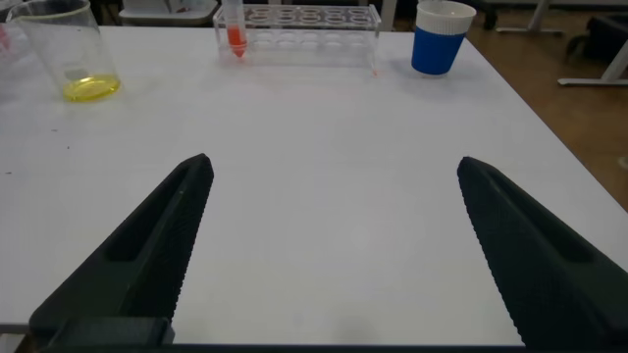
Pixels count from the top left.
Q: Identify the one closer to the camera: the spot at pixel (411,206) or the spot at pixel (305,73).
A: spot at pixel (411,206)
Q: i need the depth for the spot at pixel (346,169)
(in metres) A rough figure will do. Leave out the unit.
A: 0.34
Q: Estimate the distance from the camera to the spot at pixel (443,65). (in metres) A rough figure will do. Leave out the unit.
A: 0.47
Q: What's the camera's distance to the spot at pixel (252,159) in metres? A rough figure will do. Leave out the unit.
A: 0.35
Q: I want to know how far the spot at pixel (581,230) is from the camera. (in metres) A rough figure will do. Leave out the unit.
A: 0.29
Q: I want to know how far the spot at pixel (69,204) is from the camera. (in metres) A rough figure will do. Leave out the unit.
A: 0.30
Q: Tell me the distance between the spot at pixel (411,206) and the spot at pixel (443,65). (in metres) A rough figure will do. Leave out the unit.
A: 0.28
